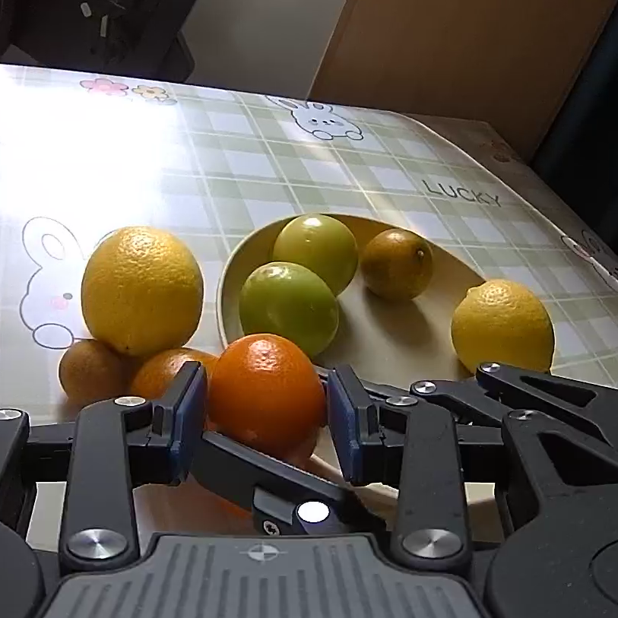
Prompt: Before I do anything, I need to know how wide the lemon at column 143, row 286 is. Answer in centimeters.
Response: Somewhere near 5.0cm.

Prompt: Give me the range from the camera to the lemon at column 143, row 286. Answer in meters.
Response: The depth is 0.217m.

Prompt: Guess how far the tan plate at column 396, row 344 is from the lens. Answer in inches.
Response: Maybe 11.8in.

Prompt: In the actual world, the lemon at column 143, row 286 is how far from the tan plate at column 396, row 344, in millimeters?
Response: Somewhere around 149mm.

